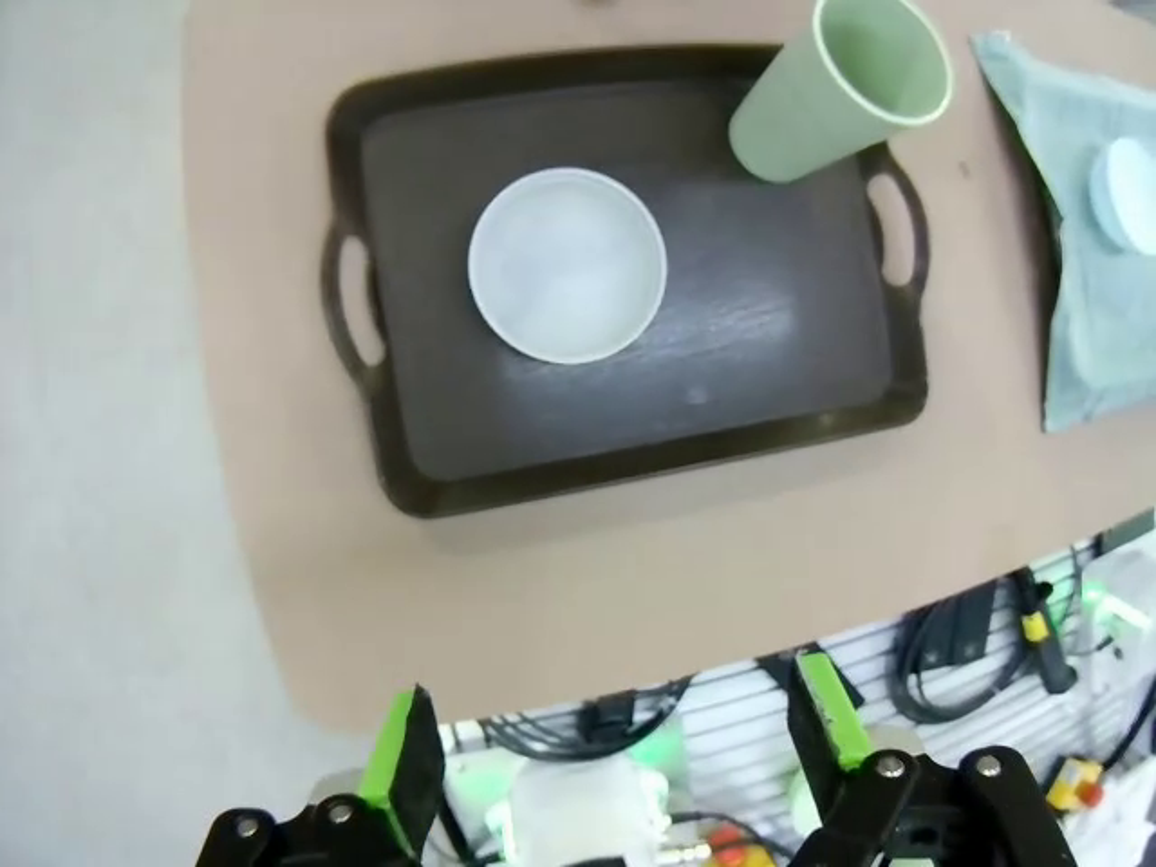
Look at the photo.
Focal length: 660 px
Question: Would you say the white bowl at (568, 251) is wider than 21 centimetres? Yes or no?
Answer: no

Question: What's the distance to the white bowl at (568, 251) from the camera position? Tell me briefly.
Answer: About 41.0 centimetres.

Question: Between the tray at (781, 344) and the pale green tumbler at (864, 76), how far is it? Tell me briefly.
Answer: Estimated: 20.8 centimetres.

